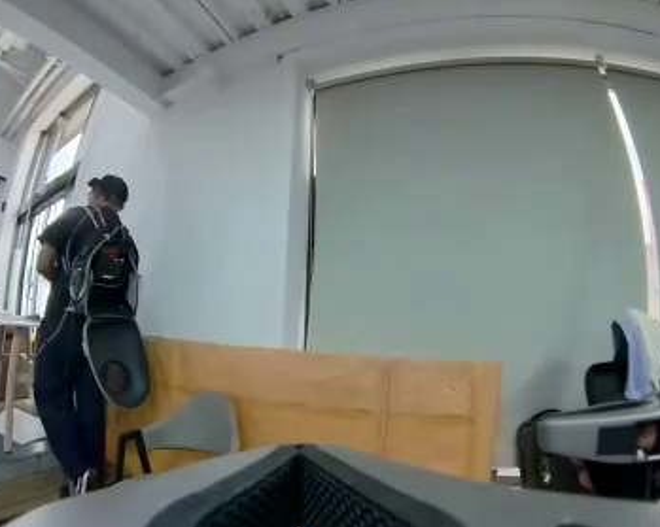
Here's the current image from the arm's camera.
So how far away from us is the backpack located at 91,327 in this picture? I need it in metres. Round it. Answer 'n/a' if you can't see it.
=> Roughly 1.0 m.
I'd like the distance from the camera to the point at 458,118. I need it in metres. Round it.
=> Roughly 1.4 m.
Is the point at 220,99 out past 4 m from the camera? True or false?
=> false
